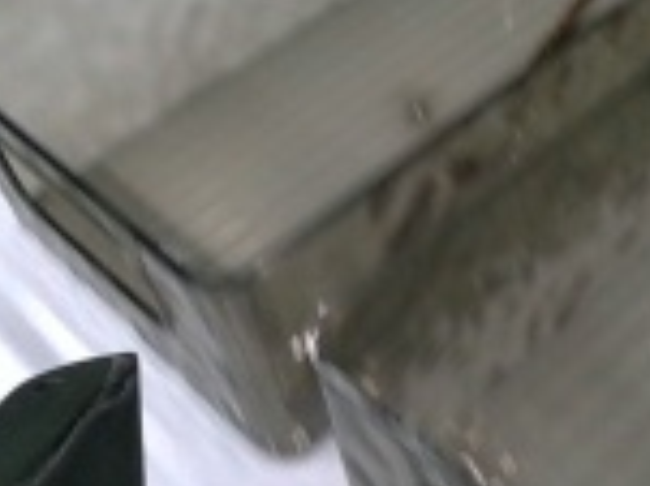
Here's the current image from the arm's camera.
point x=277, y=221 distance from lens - 31.6 cm
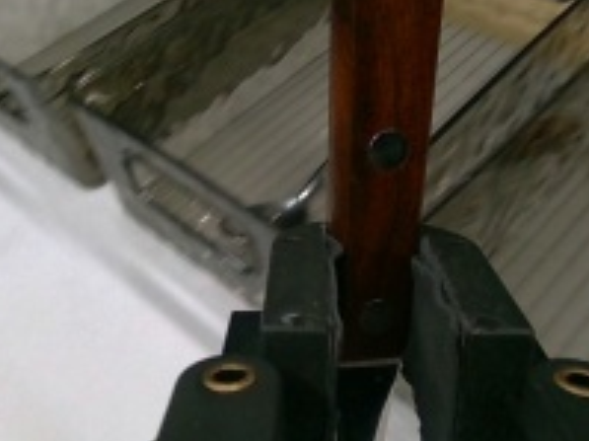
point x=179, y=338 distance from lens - 28.6 cm
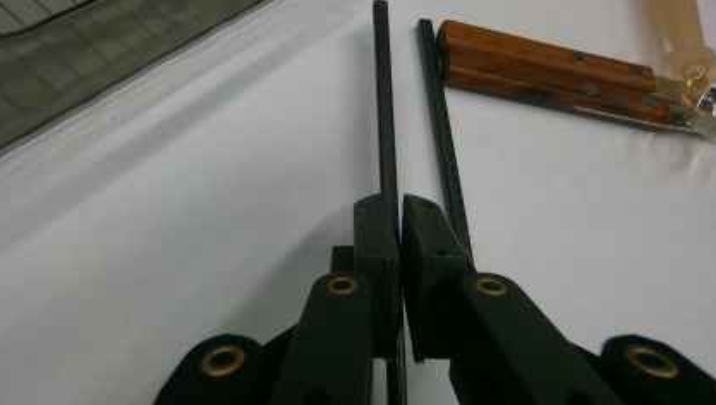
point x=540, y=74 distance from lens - 15.5 cm
